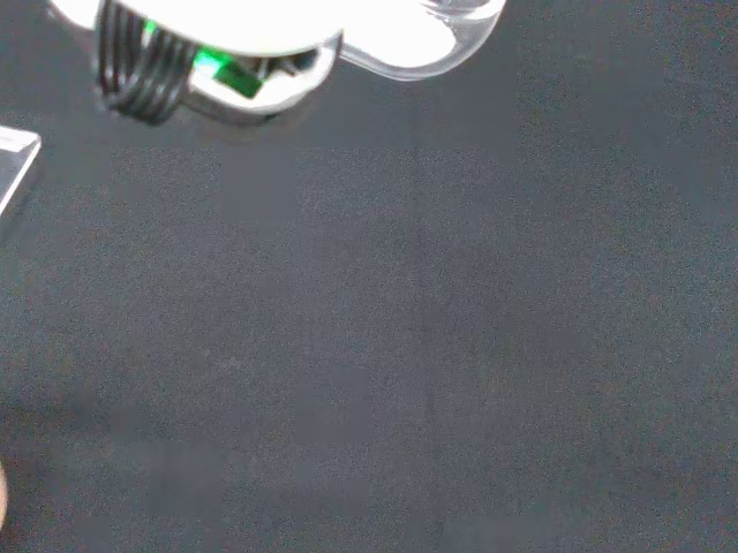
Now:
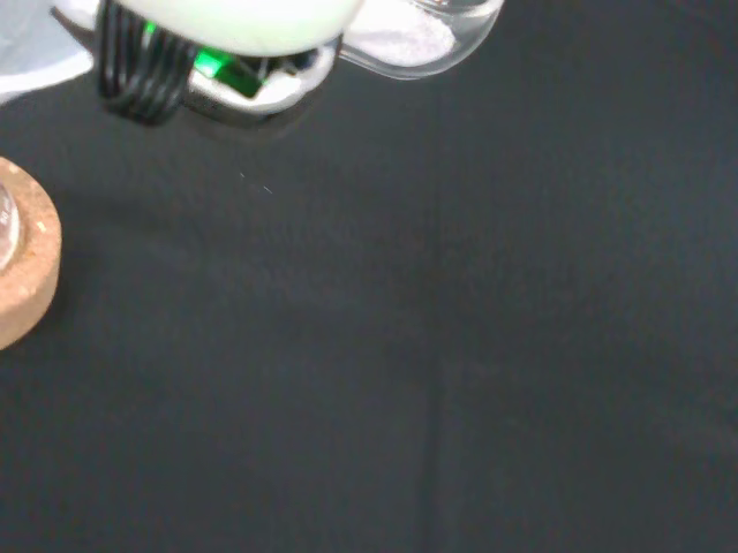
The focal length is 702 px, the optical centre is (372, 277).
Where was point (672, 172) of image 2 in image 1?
[694, 259]
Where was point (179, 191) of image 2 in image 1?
[138, 384]
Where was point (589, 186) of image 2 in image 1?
[600, 292]
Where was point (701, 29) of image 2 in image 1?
[706, 98]
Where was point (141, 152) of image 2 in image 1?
[97, 348]
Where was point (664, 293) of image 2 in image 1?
[705, 401]
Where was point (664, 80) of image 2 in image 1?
[671, 160]
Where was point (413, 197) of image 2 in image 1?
[399, 341]
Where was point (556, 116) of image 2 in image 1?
[552, 222]
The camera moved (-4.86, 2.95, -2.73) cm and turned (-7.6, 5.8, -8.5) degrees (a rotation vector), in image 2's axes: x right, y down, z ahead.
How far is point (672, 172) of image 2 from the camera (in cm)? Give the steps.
Same point in image 1: (694, 259)
Lens distortion: small
Without the rotation = (694, 259) rotated by (7.6, -5.8, 8.5) degrees = (620, 209)
Shift in x = 620 − 672 = -52 px
Pixels from centre = 620 − 372 = 248 px
Depth = (focal length × move right − pixels from centre × move ahead) / shift = (702 × (-4.86) − 248 × (-2.73)) / (-52) = (-3411.72 − (-677.04)) / (-52) = -2734.68 / (-52) = 52.6 cm
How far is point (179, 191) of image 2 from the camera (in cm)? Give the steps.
Same point in image 1: (138, 384)
Lens distortion: small
Without the rotation = (138, 384) rotated by (7.6, -5.8, 8.5) degrees = (52, 251)
Shift in x = 52 − 179 = -127 px
Pixels from centre = 52 − 372 = -320 px
Depth = (focal length × move right − pixels from centre × move ahead) / shift = (702 × (-4.86) − (-320) × (-2.73)) / (-127) = (-3411.72 − 873.6) / (-127) = -4285.32 / (-127) = 33.7 cm
